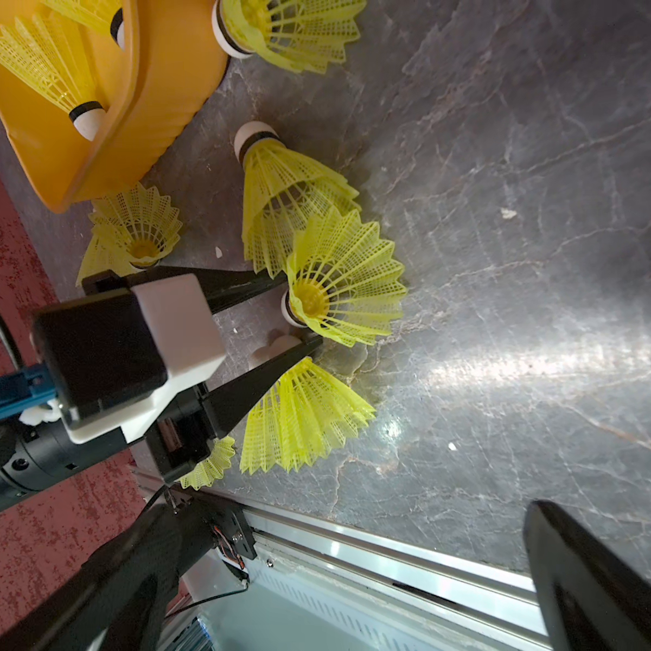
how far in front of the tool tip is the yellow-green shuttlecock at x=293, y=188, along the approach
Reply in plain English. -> Moving straight along its axis, the tool tip reaches the level of the yellow-green shuttlecock at x=293, y=188 after 0.128 m.
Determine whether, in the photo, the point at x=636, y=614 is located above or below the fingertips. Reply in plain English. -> The point at x=636, y=614 appears below the fingertips in the photo.
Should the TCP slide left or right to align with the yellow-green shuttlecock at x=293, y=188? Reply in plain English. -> In the photo, the yellow-green shuttlecock at x=293, y=188 is found to the left of the gripper.
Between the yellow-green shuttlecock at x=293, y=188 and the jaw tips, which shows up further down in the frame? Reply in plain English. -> The jaw tips are further down in the frame.
